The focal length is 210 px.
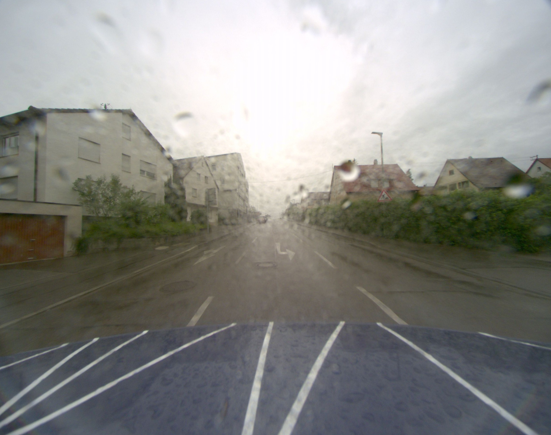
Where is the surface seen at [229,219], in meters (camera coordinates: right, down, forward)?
(-8.75, 0.32, 39.82)

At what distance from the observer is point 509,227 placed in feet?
29.6

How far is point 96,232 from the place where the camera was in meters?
11.8

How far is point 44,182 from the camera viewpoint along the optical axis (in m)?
11.8

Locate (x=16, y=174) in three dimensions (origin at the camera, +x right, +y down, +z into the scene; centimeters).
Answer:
(-1566, -261, 1241)

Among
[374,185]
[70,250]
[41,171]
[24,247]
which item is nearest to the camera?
[24,247]

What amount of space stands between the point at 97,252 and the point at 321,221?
22.0 metres

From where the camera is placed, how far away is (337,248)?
10.5 meters

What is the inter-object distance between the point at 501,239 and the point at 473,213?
67.0 inches

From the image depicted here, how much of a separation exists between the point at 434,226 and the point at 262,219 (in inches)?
1503

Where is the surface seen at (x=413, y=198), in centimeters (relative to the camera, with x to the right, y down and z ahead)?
(2004, -283, 3084)

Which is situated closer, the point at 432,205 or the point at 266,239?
the point at 432,205

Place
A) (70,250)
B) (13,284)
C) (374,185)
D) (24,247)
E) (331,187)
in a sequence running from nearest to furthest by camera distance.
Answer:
(13,284), (24,247), (70,250), (374,185), (331,187)

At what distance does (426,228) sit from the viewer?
10.0 metres

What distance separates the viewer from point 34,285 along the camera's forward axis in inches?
215

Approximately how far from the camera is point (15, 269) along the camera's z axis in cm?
758

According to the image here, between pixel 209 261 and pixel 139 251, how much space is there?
4.75 metres

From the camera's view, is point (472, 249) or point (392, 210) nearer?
point (472, 249)

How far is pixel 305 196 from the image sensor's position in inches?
2746

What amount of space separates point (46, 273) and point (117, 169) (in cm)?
1178

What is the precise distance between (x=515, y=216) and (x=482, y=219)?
111 centimetres

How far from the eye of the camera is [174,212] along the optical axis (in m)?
19.1

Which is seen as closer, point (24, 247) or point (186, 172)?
point (24, 247)
